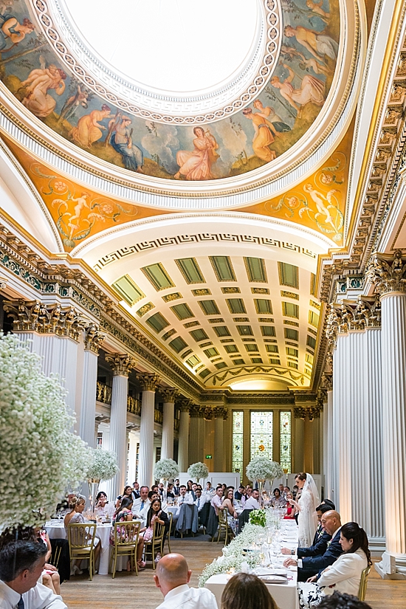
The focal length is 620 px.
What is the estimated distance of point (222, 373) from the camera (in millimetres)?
37438

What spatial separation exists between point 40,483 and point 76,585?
746cm

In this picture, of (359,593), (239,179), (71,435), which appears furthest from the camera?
(239,179)

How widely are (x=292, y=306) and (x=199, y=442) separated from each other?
15.6 metres

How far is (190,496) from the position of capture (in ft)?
62.1

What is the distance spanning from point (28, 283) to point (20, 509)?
11.2 meters

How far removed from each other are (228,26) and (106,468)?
33.2 feet

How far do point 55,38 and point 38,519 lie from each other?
10.6 metres

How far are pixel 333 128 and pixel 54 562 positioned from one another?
9.21 meters

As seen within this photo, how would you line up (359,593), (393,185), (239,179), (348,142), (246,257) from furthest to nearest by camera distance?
1. (246,257)
2. (239,179)
3. (348,142)
4. (393,185)
5. (359,593)

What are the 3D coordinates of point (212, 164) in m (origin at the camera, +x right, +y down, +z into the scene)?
(0.21, -3.24, 14.50)

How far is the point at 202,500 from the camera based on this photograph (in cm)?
1961

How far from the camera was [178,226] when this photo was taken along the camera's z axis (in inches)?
599

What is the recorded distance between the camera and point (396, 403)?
9.95 meters

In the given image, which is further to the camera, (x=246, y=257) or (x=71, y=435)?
(x=246, y=257)

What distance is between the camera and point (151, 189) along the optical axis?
14.7 metres

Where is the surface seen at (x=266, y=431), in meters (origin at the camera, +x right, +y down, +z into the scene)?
(3.85, 7.75, 38.06)

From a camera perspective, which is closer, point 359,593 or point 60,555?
point 359,593

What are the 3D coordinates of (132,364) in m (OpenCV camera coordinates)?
(-2.38, 2.02, 21.03)

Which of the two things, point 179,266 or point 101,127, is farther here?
point 179,266

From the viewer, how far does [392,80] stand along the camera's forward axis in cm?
727

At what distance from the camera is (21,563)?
356cm

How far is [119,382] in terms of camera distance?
20297 millimetres
